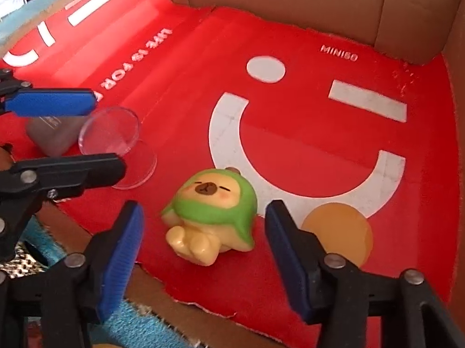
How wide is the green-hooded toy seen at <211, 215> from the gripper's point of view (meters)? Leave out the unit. 0.042
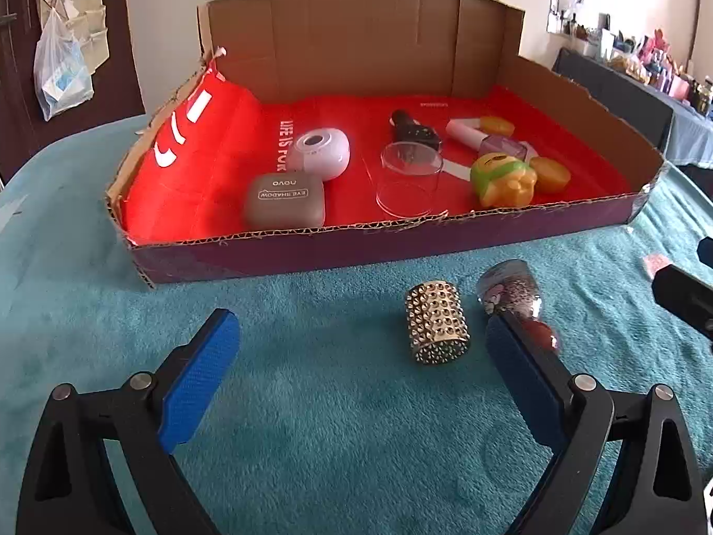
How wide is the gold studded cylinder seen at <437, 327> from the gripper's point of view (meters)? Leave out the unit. 0.024
